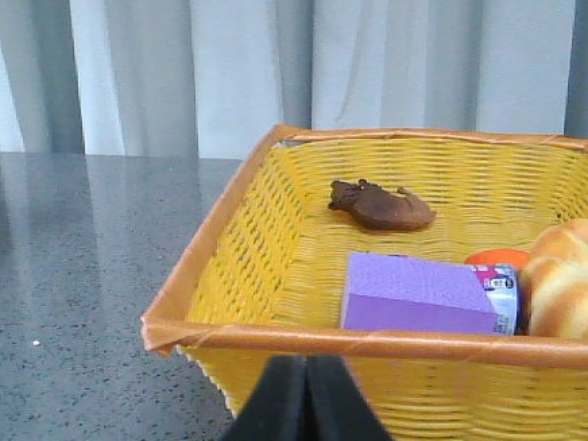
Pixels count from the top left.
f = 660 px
<question>distance camera the point at x=3, y=414
(A) 18.0 cm
(B) 105.9 cm
(C) 58.7 cm
(D) 32.5 cm</question>
<answer>(D)</answer>
<question>distance camera the point at x=402, y=181
(A) 58.6 cm
(B) 85.3 cm</question>
<answer>(A)</answer>
<question>distance camera the point at x=255, y=269
(A) 188.7 cm
(B) 39.9 cm
(C) 86.7 cm</question>
<answer>(B)</answer>
<question>distance camera the point at x=254, y=379
(A) 25.4 cm
(B) 14.1 cm</question>
<answer>(A)</answer>
<question>distance camera the point at x=147, y=131
(A) 80.0 cm
(B) 163.1 cm
(C) 19.3 cm
(D) 39.3 cm</question>
<answer>(A)</answer>
